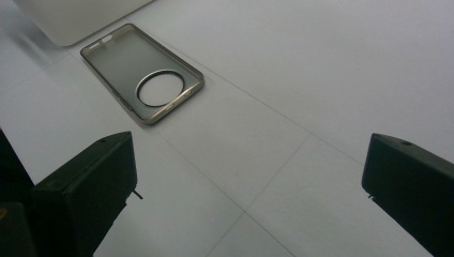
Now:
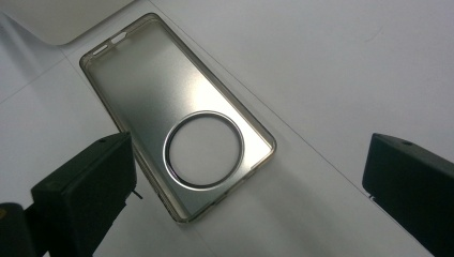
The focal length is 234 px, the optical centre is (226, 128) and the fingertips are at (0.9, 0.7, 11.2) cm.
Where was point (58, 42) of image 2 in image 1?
[64, 43]
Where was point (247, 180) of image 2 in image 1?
[187, 99]
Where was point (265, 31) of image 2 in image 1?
[201, 28]
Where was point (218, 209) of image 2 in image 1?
[169, 118]
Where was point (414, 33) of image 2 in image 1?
[289, 21]
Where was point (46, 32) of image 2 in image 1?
[58, 35]
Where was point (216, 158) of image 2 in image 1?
[169, 91]
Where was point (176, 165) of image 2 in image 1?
[143, 99]
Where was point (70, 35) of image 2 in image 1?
[73, 39]
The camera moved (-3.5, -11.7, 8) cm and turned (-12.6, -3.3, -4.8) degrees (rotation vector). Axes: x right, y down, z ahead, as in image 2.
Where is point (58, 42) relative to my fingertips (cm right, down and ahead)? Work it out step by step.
Match in image 1: (64, 43)
Lens distortion: small
Without the rotation = (64, 43) rotated by (12.6, 3.3, 4.8) degrees = (76, -31)
Shift in y = -31 - 42 = -73 px
Pixels from centre = -31 - 128 = -159 px
Depth = (focal length * move down - pixels from centre * move ahead) / shift = (234 * (-11.7) - (-159) * 8) / (-73) = (-2737.8 - (-1272)) / (-73) = -1465.8 / (-73) = 20.1 cm
Right of the camera ~ -14.6 cm
Down from the camera ~ -7.5 cm
Offset = (right, down, depth) - fingertips = (-14.6, -7.5, 20.1) - (0.9, 0.7, 11.2) = (-15.5, -8.2, 8.9) cm
Would the fingertips close on that exact spot? no
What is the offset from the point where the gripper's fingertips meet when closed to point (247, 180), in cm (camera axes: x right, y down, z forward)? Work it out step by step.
Match in image 1: (187, 99)
Lens distortion: small
Without the rotation = (187, 99) rotated by (12.6, 3.3, 4.8) degrees = (204, 42)
Shift in y = 42 - 180 = -138 px
Pixels from centre = 42 - 128 = -86 px
Depth = (focal length * move down - pixels from centre * move ahead) / shift = (234 * (-11.7) - (-86) * 8) / (-138) = (-2737.8 - (-688)) / (-138) = -2049.8 / (-138) = 14.9 cm
Right of the camera = (x - centre x) * depth / focal length = (247 - 226) * 14.9 / 234 = 1.3 cm
Down from the camera = (y - centre y) * depth / focal length = (180 - 128) * 14.9 / 234 = 3.3 cm
Offset = (right, down, depth) - fingertips = (1.3, 3.3, 14.9) - (0.9, 0.7, 11.2) = (0.4, 2.6, 3.7) cm
Would the fingertips close on that exact spot? no
